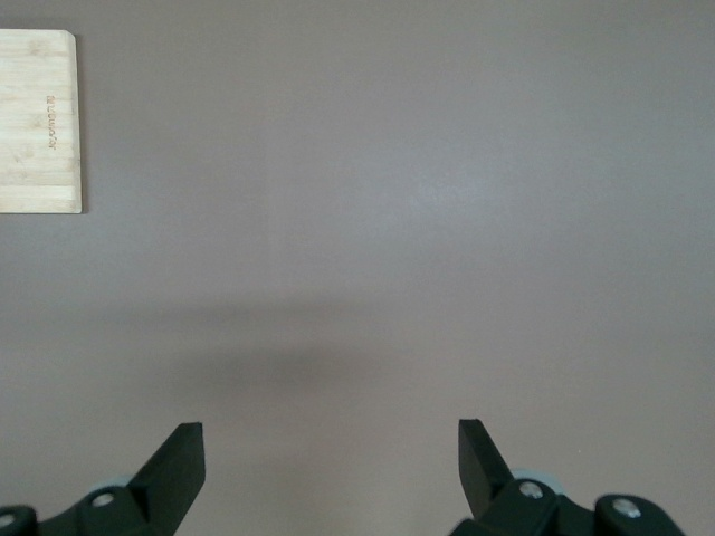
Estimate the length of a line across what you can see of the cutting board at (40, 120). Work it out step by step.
Real span ≈ 24.0 cm
Edges: (40, 30), (40, 212)
Span in the image = 212 - 30 = 182 px
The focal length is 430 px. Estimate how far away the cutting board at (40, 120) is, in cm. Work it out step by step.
Depth = focal length × real span / span in the image = 430 × 24.0 / 182 = 56.7 cm
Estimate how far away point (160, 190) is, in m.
0.60
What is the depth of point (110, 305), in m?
0.61
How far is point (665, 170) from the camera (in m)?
0.59
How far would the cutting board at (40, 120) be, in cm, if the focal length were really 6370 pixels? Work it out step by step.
Depth = focal length × real span / span in the image = 6370 × 24.0 / 182 = 840.0 cm
